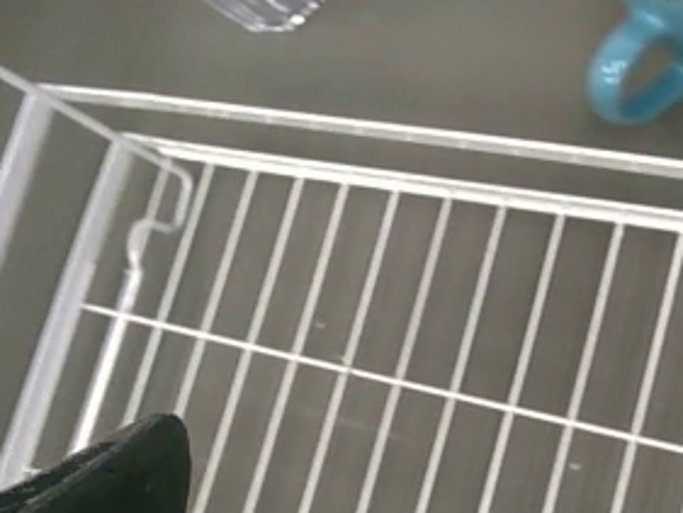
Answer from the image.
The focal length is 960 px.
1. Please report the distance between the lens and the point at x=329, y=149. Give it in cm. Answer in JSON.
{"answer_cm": 51.4}
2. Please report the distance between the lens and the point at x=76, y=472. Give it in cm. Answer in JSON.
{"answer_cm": 11.7}
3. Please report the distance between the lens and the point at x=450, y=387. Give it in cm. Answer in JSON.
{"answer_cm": 44.0}
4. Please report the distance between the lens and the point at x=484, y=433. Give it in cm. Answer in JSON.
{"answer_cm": 42.6}
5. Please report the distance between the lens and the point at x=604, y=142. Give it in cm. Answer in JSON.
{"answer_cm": 43.7}
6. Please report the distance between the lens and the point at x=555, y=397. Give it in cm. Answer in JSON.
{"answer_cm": 41.5}
